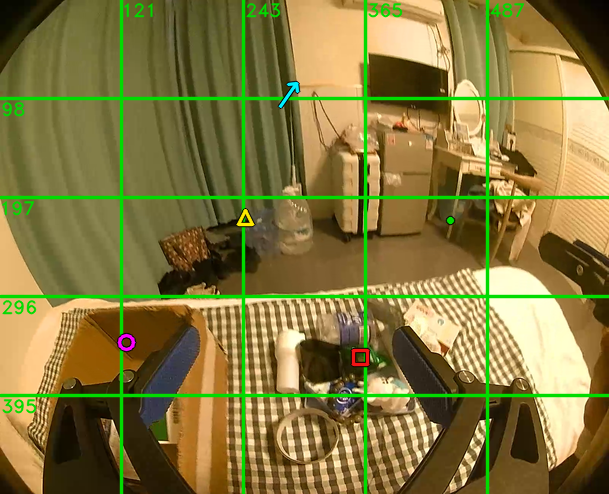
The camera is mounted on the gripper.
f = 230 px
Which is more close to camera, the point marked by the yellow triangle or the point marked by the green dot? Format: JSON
{"answer": "point marked by the green dot"}
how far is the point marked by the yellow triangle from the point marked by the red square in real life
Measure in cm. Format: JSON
{"answer_cm": 191}
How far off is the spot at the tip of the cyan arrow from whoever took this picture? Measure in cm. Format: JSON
{"answer_cm": 137}
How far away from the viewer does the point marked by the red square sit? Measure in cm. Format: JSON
{"answer_cm": 29}
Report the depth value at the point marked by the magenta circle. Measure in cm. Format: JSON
{"answer_cm": 30}
